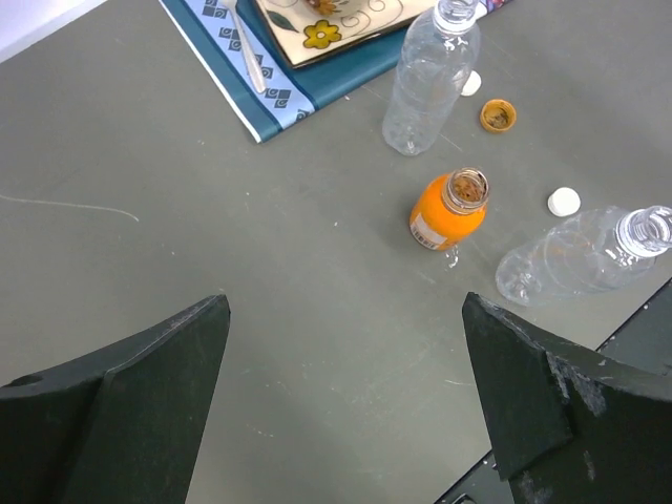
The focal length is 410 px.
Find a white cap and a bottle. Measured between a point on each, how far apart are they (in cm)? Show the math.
White cap: pixel (563, 202), depth ≈ 46.2 cm
Bottle: pixel (442, 42), depth ≈ 31.2 cm
Difference in the image plane ≈ 20.3 cm
Depth difference = 46.2 − 31.2 = 15.0 cm
Straight-line distance = √(difference in the image plane² + depth difference²) = √(20.3² + 15.0²) = 25.2 cm
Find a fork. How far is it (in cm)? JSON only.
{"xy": [253, 65], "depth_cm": 50.0}
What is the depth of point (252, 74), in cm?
49.9
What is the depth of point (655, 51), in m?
0.523
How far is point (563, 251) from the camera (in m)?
0.321
